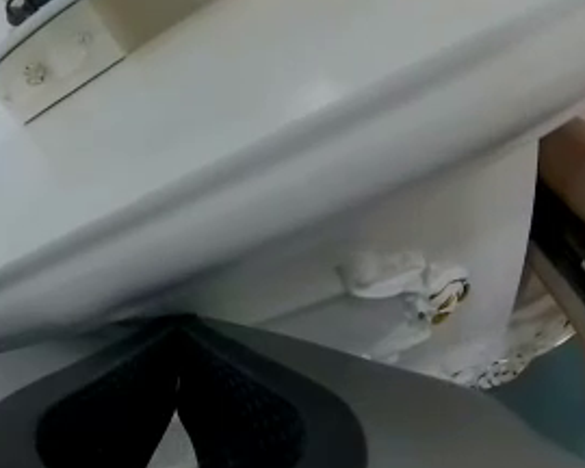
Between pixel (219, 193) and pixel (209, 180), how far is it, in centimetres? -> 0.4 centimetres
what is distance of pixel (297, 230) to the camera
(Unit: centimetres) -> Looks like 6.6 centimetres.
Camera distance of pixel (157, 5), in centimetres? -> I'd estimate 26.9 centimetres.
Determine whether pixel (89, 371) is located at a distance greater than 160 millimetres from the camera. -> No
